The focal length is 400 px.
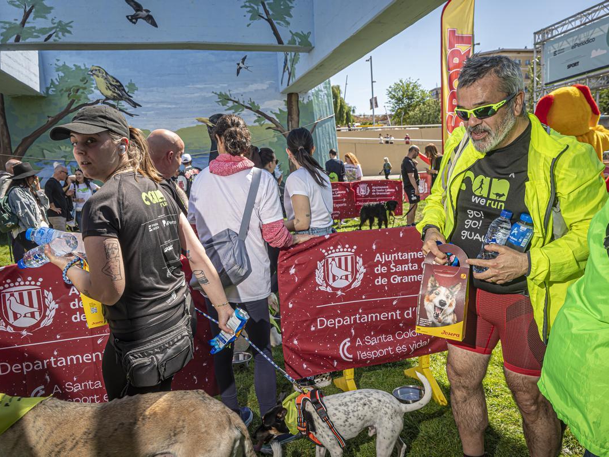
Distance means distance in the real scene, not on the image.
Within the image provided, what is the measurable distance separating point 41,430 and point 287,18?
36.9ft

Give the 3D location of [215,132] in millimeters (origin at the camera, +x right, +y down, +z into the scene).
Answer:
(-635, -689, 2901)

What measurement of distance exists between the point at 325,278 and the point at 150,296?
189 cm

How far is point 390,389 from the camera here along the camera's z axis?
3912 mm

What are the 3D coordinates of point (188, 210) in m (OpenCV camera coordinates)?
(-0.94, -0.14, 3.26)

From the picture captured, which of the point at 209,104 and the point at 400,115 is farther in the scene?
the point at 400,115

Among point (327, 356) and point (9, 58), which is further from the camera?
point (9, 58)

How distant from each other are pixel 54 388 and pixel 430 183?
1516 centimetres

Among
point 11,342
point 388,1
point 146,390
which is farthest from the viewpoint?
point 388,1

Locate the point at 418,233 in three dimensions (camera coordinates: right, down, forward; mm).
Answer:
(1082, 43, 3830)

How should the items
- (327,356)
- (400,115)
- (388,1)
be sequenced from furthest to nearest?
(400,115) > (388,1) > (327,356)

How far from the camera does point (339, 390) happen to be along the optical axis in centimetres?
400

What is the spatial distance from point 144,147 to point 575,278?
2325 mm

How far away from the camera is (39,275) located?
3.02m

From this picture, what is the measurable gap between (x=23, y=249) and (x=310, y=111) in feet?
39.5

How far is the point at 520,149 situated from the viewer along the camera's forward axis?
2.20 metres

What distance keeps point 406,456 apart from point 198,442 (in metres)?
2.03

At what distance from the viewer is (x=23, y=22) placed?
32.0 feet

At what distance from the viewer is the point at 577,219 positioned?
2024 millimetres

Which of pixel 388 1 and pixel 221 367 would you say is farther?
pixel 388 1

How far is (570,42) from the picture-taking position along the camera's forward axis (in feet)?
62.8

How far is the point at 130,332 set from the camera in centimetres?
191

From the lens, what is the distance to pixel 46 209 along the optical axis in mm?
7561
